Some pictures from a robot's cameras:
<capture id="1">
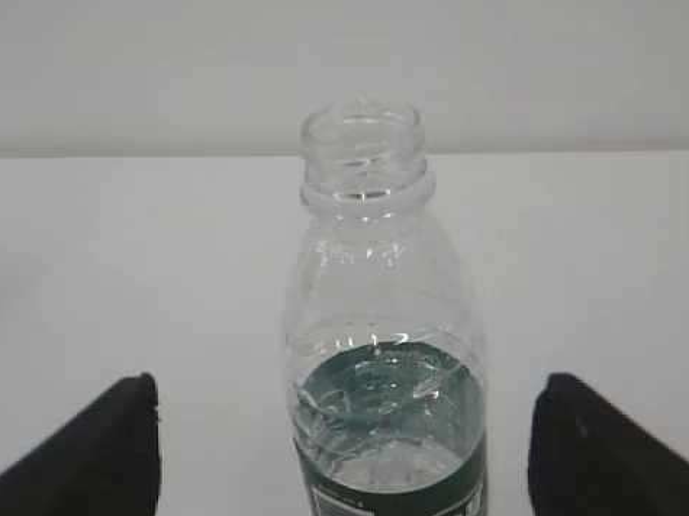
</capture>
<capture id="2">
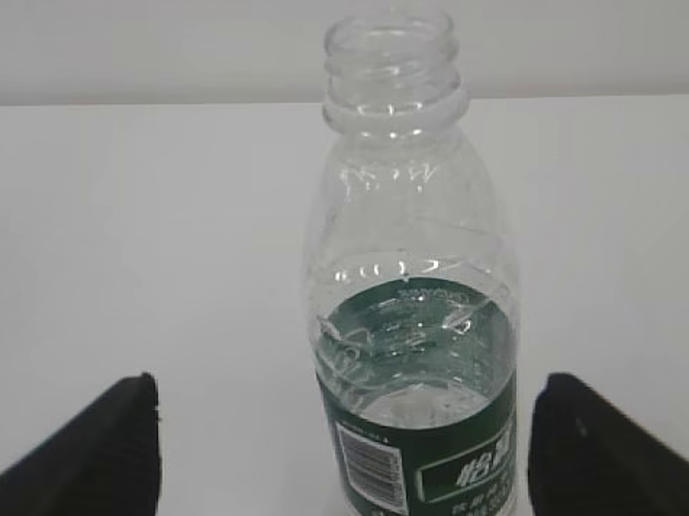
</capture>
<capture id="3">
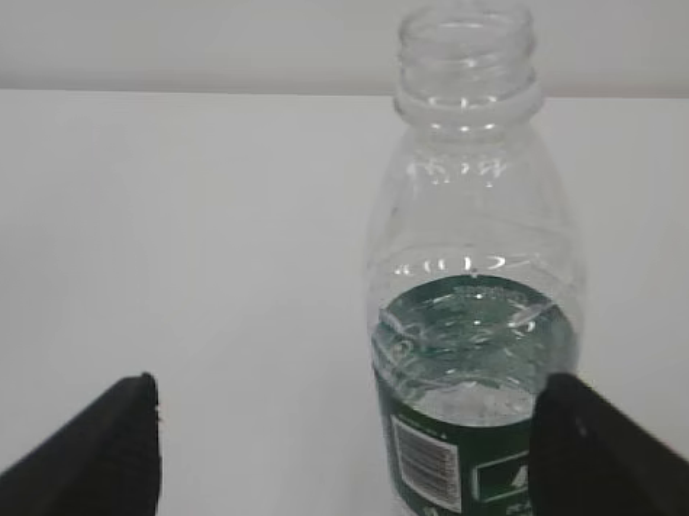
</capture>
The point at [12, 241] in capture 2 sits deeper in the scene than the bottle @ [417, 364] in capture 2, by 24 cm.
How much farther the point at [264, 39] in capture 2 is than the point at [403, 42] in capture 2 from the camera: 36 cm.
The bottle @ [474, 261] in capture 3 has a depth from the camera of 18 cm.
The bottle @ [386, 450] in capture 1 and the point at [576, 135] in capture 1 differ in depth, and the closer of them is the bottle @ [386, 450] in capture 1.
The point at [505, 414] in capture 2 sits 20 cm from the camera.
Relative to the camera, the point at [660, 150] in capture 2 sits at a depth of 43 cm.
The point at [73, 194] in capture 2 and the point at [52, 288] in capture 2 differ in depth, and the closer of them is the point at [52, 288] in capture 2.
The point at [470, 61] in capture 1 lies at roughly 50 cm from the camera.
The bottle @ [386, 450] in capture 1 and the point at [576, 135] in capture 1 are 39 cm apart.
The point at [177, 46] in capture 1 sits 52 cm from the camera.
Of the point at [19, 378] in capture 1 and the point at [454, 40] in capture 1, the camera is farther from the point at [454, 40] in capture 1.
